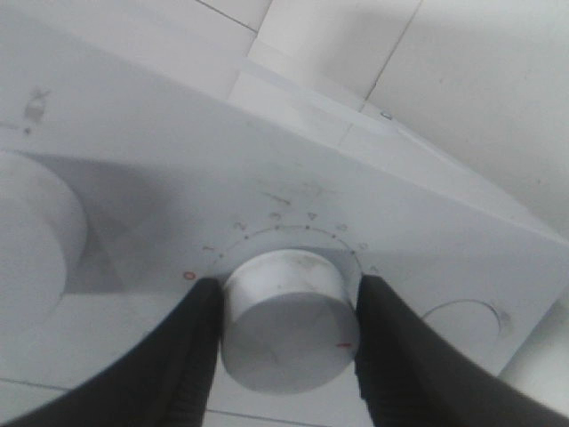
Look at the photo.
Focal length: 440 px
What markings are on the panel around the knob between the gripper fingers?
An arc of dots and small numbers

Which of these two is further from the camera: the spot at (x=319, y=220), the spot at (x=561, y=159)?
The spot at (x=561, y=159), it's more distant.

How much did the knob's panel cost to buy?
I can't tell its price from the photo.

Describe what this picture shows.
Two dark gripper fingers are on either side of a round, light-coloured knob on a pale panel, with another round knob partly in view at the left.

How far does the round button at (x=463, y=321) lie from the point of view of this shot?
It's roughly 0.143 metres from the lens.

